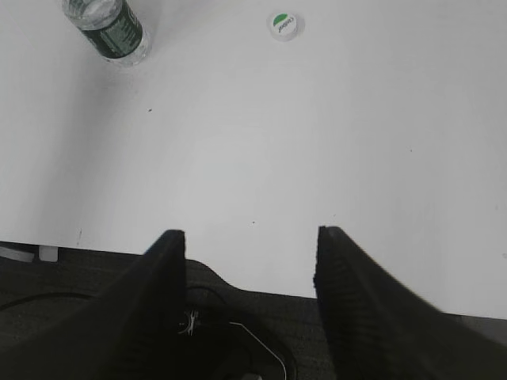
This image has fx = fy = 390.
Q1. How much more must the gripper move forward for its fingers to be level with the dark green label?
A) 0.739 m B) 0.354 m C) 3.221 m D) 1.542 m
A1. B

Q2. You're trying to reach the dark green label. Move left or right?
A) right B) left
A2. B

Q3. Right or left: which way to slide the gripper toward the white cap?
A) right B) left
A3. A

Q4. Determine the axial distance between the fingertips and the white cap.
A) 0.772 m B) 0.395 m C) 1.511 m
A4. B

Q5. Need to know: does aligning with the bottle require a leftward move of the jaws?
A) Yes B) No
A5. A

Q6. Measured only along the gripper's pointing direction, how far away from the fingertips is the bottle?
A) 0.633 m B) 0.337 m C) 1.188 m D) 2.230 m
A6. B

